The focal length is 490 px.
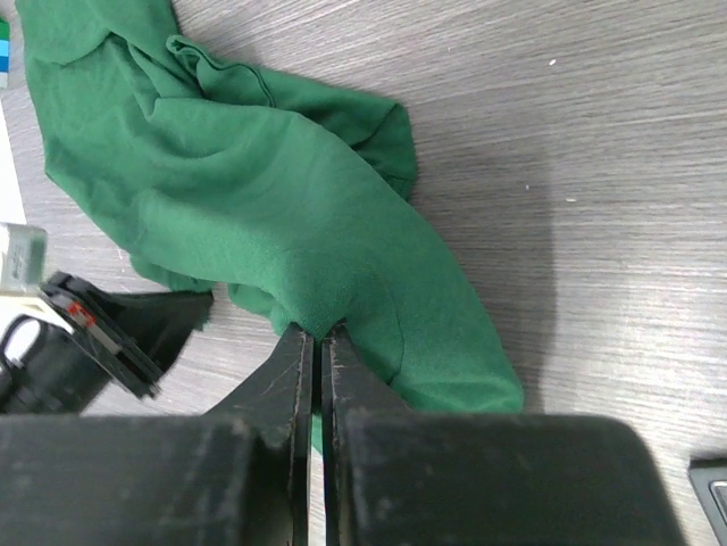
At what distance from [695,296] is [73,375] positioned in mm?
357

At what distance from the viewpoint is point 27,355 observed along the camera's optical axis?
314mm

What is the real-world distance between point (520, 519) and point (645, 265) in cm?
23.0

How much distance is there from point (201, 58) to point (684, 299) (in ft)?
1.048

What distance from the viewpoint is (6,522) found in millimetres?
29

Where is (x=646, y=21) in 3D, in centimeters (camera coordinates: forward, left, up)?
(20.9, -11.6, 10.3)

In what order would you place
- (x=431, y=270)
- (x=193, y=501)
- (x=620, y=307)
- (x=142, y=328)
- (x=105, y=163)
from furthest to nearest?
(x=105, y=163) > (x=142, y=328) > (x=620, y=307) > (x=431, y=270) > (x=193, y=501)

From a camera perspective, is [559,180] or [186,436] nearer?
[186,436]

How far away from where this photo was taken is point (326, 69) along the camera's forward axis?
30.4 centimetres

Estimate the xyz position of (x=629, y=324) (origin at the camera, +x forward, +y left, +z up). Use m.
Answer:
(0.237, -0.124, -0.024)

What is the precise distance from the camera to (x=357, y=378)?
9.5cm

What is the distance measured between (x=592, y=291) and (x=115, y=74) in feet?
1.378

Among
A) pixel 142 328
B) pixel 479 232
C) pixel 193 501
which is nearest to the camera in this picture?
pixel 193 501

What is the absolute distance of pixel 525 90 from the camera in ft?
0.791

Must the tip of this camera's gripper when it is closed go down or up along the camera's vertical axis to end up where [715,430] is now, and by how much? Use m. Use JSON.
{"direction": "down", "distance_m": 0.053}

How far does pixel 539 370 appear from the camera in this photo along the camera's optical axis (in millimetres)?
267

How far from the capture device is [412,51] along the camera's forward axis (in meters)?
0.269

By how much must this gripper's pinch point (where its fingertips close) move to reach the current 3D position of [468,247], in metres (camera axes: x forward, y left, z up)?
(0.126, -0.071, 0.031)

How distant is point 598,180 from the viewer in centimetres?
23.2

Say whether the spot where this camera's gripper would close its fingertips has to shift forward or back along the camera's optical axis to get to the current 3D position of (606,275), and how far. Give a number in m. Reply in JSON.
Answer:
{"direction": "forward", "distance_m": 0.090}

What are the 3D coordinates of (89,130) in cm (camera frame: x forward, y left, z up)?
(46.2, 27.0, 14.0)

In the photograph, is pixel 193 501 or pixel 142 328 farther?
pixel 142 328

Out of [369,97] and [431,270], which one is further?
[369,97]

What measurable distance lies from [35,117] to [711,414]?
2.230 ft

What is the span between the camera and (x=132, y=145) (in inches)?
15.77

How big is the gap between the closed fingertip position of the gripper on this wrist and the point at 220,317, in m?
0.294

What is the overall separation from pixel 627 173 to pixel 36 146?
625 millimetres
